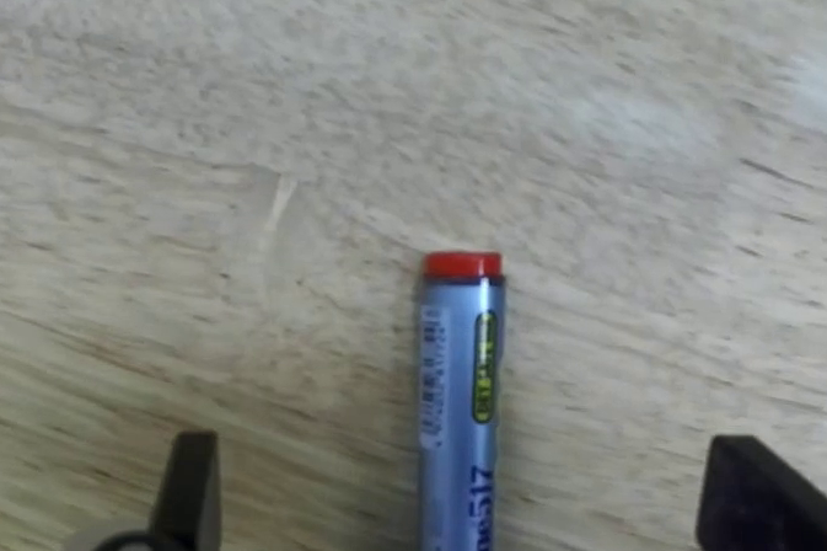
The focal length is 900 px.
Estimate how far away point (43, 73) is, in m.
0.203
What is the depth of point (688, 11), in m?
0.206
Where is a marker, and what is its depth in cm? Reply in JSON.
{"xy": [461, 432], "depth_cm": 19.7}
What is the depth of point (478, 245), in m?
0.211
